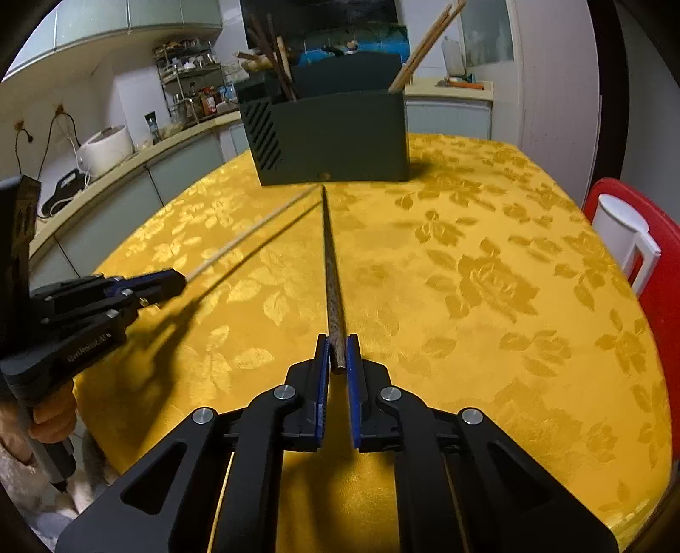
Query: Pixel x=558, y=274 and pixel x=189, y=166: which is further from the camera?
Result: Pixel x=189, y=166
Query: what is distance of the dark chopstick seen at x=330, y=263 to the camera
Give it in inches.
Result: 7.5 inches
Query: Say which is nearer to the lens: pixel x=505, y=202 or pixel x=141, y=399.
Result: Pixel x=141, y=399
